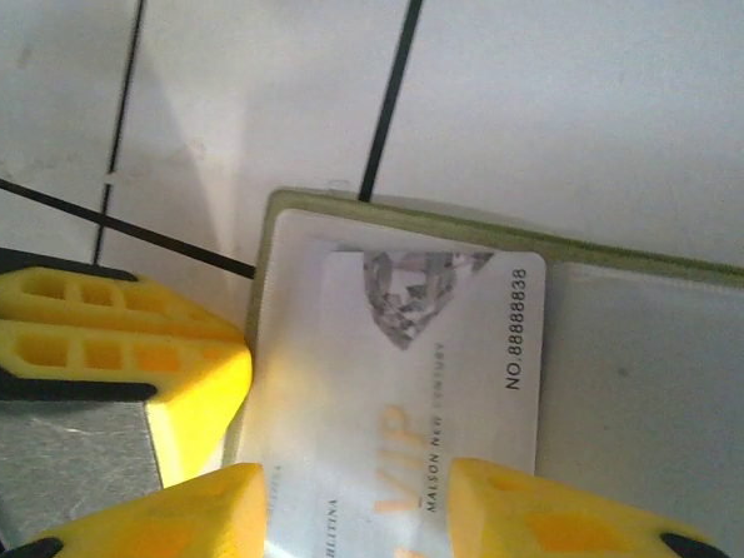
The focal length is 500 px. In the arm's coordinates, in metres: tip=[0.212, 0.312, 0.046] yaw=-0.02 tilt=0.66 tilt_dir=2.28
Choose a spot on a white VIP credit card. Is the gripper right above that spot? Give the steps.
White VIP credit card: at (425, 402)
Spot straight below the gripper: (405, 451)
Error right in the image ≈ 0.006 m
Error up in the image ≈ 0.012 m
Image right, in the arm's axes = (cos(yaw), sin(yaw)) = (cos(-0.02), sin(-0.02)) = (1.000, -0.020)
Image up, in the arm's axes = (-sin(yaw), cos(yaw)) = (0.020, 1.000)
Move = error right * image right + error up * image up = 0.006 * (1.000, -0.020) + 0.012 * (0.020, 1.000) = (0.006, 0.012) m
Goal = tip + move = (0.212, 0.312) + (0.006, 0.012) = (0.218, 0.324) m
Length of the move = sqrt(0.006^2 + 0.012^2) = 0.013 m
Lined up (within 0.02 m)? 0.013 < 0.02, so yes
